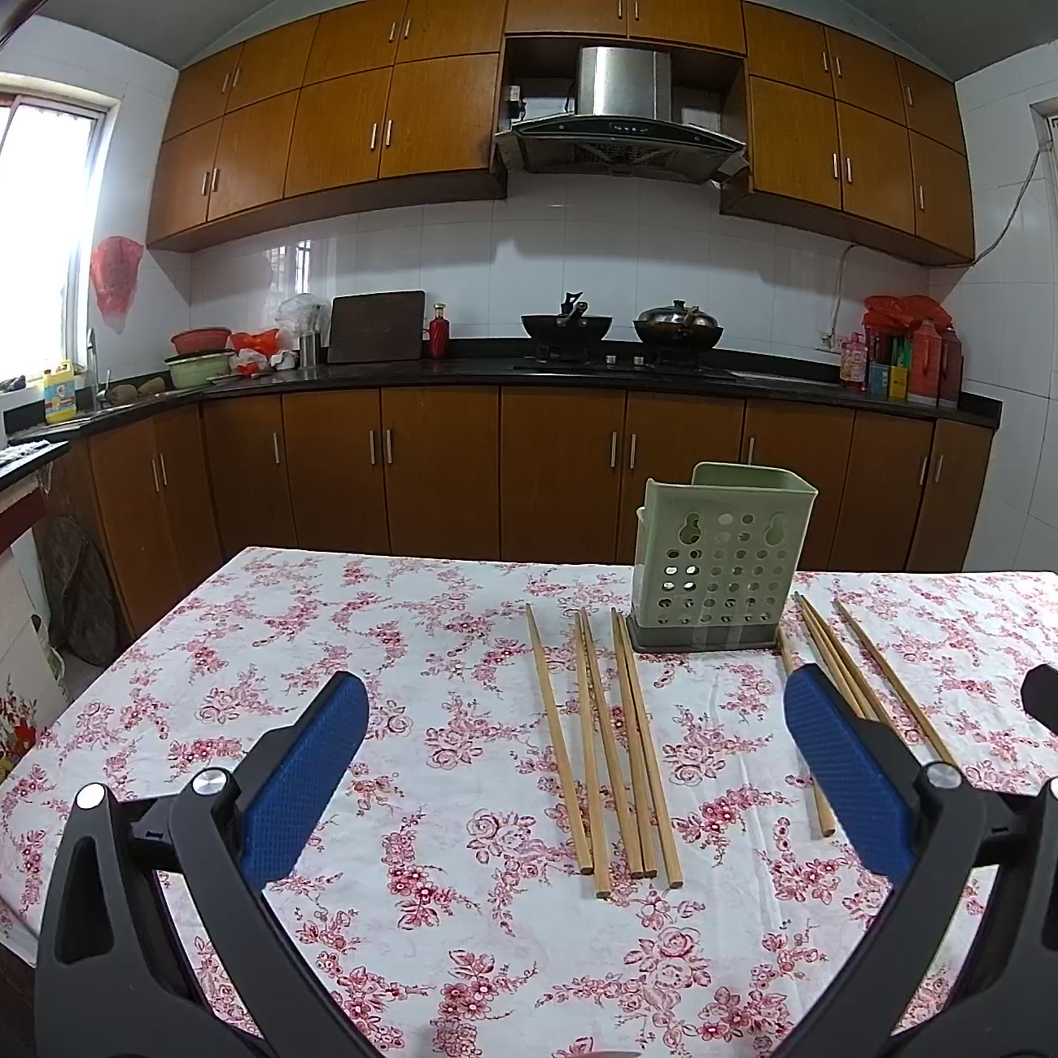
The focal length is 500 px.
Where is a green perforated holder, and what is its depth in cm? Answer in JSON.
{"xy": [721, 541], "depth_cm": 35.7}
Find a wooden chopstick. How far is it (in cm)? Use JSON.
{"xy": [539, 659], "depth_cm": 37.3}
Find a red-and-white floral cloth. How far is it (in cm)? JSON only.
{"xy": [436, 898], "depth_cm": 18.2}
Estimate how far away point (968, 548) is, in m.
1.647
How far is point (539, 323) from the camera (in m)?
1.541
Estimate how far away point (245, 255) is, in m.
1.695
